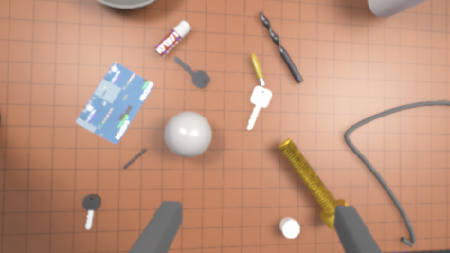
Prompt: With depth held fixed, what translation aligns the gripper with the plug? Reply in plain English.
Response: About 0.004 meters to the left and 0.055 meters up.

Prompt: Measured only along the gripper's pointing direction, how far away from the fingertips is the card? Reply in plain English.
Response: Approx. 0.231 meters.

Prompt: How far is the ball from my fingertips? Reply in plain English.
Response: I'd put it at 0.201 meters.

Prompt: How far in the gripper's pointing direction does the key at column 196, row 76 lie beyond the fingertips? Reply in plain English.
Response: 0.254 meters.

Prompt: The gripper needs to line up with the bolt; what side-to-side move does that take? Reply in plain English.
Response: It comes to 0.065 meters to the right.

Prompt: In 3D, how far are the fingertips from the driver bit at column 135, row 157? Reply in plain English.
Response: Estimated at 0.267 meters.

